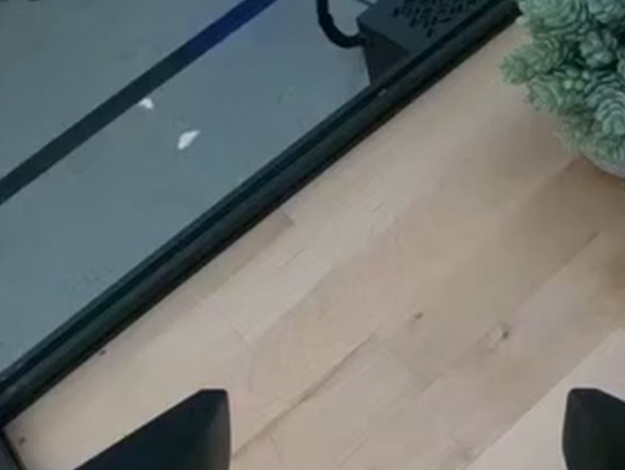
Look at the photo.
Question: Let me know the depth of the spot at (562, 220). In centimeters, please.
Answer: about 43.9 cm

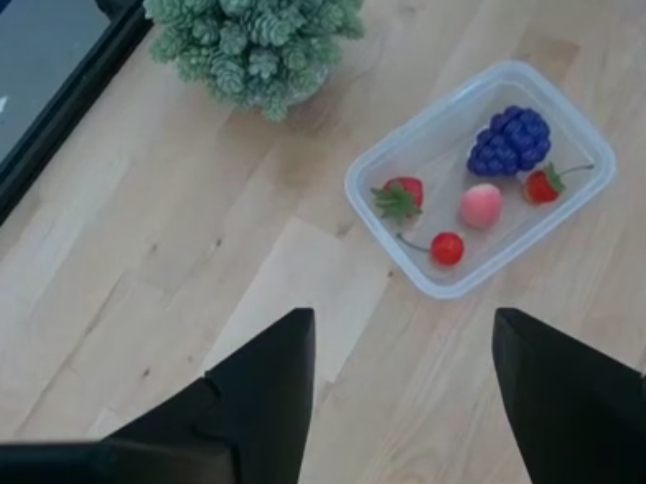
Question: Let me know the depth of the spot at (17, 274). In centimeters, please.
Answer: about 44.1 cm

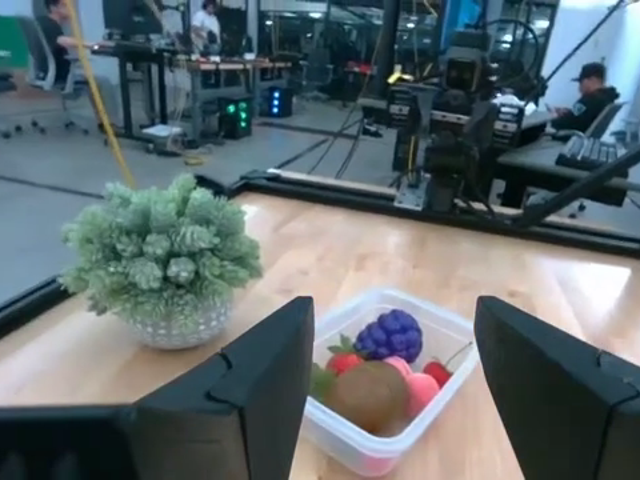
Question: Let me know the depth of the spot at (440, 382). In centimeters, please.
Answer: about 35.4 cm

